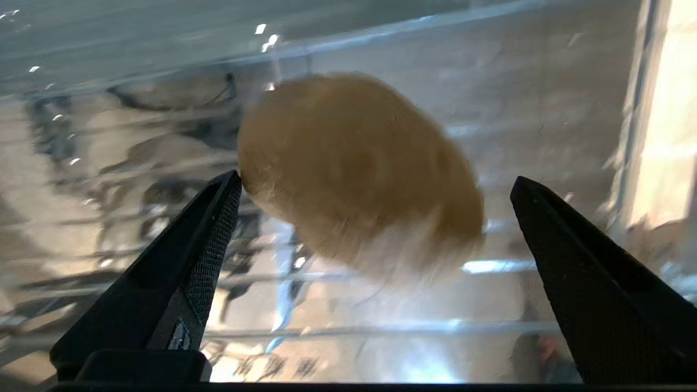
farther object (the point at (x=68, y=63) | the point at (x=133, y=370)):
The point at (x=68, y=63)
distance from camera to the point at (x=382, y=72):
17.1 cm
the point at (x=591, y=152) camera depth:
16.9 cm
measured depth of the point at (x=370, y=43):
16.7 cm
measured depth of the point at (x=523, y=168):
17.5 cm
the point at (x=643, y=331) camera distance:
6.7 cm
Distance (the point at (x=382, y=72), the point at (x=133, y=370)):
15.4 cm
